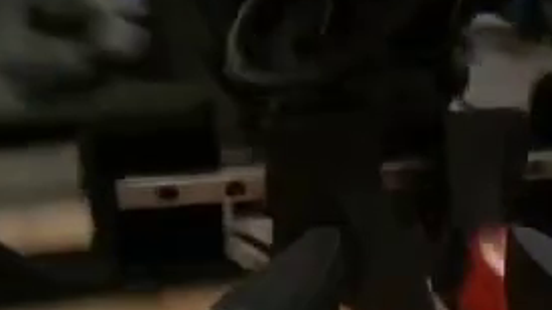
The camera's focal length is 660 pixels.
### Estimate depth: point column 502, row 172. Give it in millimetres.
186 mm

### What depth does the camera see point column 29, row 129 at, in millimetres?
842 mm

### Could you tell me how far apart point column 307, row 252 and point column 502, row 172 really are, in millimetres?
111 mm

